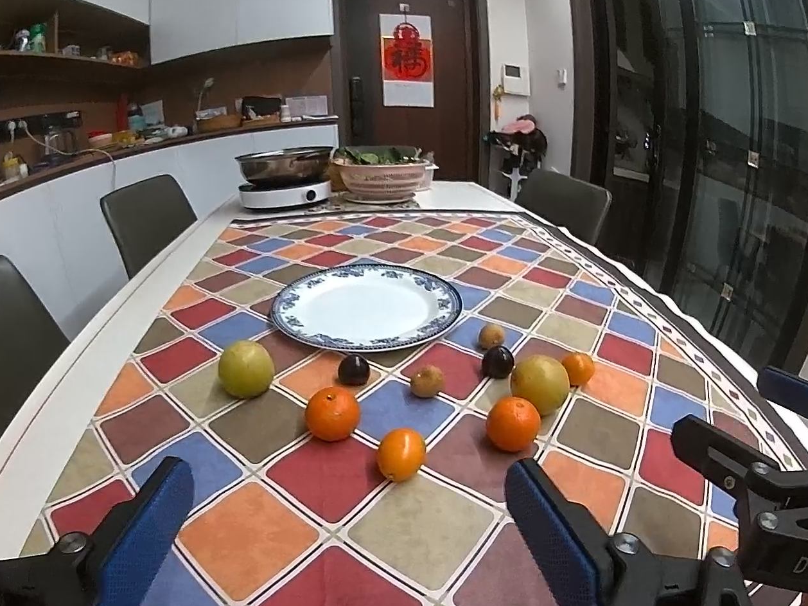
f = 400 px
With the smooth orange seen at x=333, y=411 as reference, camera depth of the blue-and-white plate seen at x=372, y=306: farther.
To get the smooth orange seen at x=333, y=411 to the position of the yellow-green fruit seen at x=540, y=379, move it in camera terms 6.1 inches to the right, 0.8 inches up and 0.0 inches forward.
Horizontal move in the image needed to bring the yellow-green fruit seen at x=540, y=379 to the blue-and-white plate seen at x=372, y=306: left.
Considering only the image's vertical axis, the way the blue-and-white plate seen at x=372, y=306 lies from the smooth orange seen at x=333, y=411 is up.
